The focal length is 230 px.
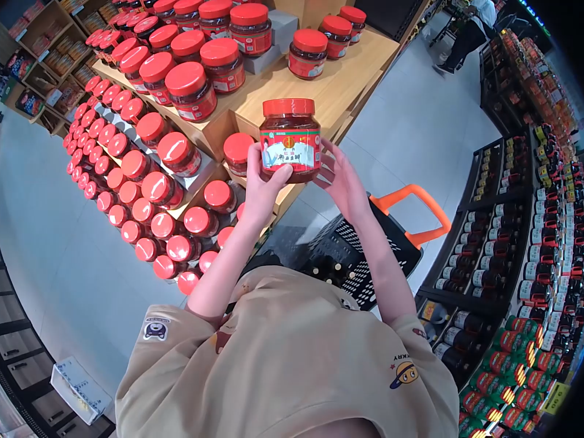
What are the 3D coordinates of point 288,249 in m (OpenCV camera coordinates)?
(-0.021, 0.195, 1.413)

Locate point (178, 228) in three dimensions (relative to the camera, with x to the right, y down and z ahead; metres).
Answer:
(-0.334, 0.026, 0.604)

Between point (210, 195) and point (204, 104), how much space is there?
0.35m

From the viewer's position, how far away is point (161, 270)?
1.932ft

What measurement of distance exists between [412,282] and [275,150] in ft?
5.75

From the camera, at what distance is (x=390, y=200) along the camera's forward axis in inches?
30.30

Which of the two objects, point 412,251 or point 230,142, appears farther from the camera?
point 412,251

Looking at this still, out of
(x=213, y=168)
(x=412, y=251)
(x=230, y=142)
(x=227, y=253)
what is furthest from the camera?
(x=412, y=251)

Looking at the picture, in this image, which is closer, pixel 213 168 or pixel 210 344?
pixel 210 344

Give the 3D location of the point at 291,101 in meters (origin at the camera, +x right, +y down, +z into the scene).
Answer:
(0.003, -0.152, 0.263)

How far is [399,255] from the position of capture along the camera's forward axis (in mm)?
948

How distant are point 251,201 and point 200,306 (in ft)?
0.63

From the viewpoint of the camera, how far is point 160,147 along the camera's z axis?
1.360 feet

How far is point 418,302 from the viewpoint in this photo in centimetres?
142.6

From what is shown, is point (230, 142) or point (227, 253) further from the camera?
point (230, 142)

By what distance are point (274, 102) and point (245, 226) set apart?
0.578ft

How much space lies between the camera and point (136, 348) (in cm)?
19.0

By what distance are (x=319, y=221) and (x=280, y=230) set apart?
0.26 m

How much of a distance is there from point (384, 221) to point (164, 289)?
4.095ft

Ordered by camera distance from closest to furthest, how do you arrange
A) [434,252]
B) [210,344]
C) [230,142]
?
1. [210,344]
2. [230,142]
3. [434,252]

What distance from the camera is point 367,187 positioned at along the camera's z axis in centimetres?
153.1

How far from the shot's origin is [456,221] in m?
1.54

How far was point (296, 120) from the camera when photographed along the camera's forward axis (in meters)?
0.28
